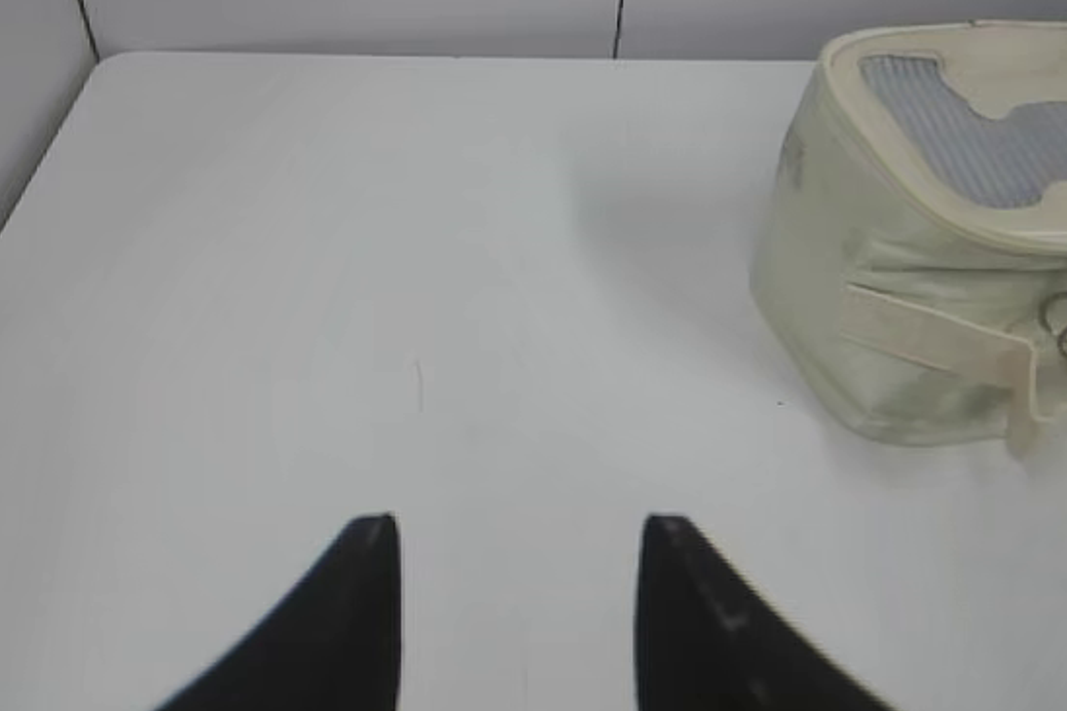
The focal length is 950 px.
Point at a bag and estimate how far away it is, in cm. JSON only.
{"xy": [947, 244], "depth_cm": 38.8}
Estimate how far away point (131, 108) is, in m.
0.670
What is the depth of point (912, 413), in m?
0.461
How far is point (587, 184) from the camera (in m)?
0.620
